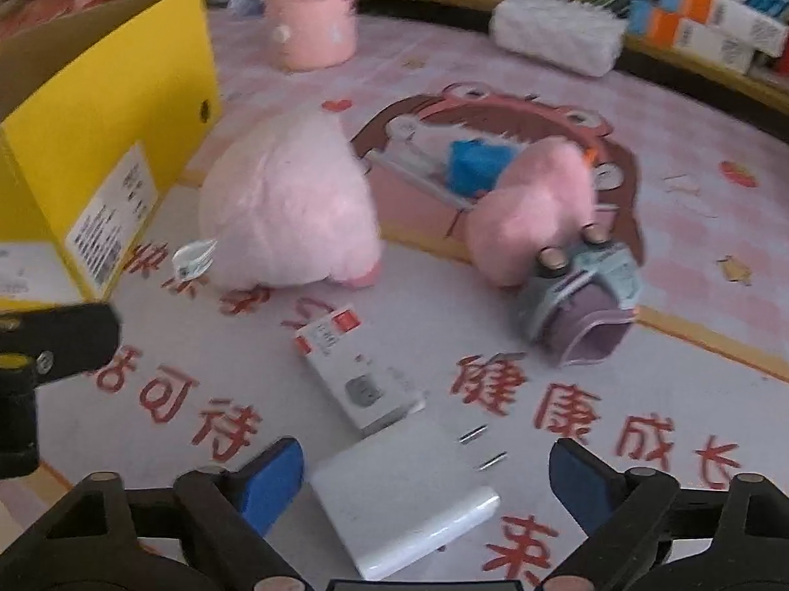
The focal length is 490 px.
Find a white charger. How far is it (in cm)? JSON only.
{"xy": [406, 490], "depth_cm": 14.8}
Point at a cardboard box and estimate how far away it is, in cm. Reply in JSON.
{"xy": [51, 145], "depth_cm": 16.0}
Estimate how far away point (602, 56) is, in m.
0.381
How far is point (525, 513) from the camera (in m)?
0.169
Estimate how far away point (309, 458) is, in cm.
17.9
